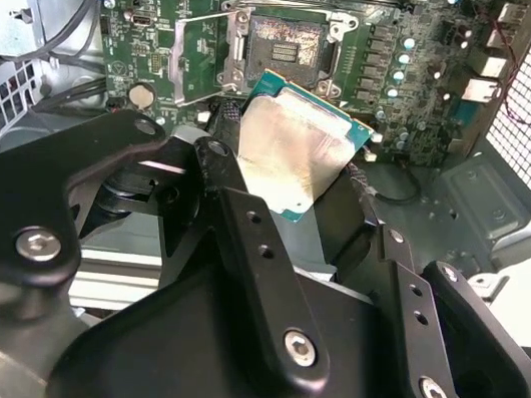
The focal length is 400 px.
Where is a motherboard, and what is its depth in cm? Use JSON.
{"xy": [374, 24], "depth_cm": 29.8}
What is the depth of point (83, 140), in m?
0.09
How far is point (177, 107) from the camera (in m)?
0.34
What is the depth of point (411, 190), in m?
0.34
